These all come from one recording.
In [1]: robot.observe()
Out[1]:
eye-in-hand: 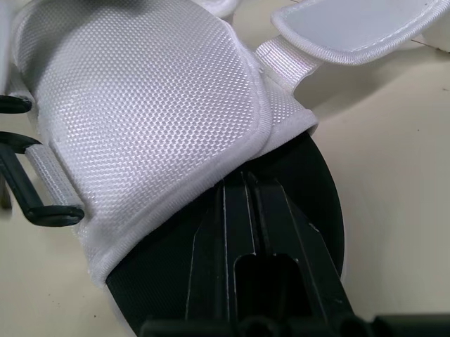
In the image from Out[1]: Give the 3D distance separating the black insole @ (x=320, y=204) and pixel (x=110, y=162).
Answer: 7.1 centimeters
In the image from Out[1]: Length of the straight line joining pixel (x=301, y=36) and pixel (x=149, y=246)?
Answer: 9.6 centimeters
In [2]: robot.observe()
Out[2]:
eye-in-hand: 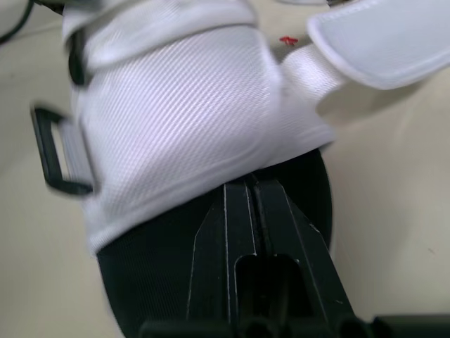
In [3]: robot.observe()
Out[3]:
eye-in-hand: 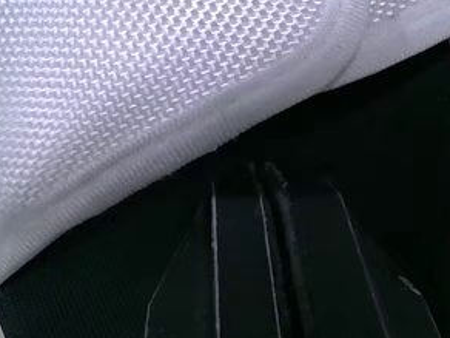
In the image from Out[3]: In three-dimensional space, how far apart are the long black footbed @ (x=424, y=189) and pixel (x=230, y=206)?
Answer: 3.8 centimeters
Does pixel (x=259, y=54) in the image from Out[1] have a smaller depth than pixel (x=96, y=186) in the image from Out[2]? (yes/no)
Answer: no
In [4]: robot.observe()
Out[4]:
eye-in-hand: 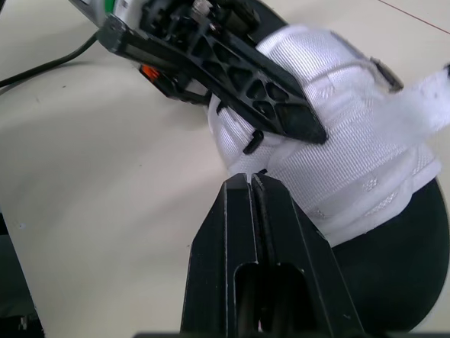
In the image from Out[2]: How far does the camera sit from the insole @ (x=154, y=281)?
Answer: 8.9 centimeters
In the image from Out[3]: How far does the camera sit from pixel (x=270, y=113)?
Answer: 9.3 centimeters
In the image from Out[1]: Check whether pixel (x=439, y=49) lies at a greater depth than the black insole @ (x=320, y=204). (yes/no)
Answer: yes
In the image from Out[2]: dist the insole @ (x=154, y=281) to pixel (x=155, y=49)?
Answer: 7.9 centimeters
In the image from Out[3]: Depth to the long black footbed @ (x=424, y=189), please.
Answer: 10.3 centimeters
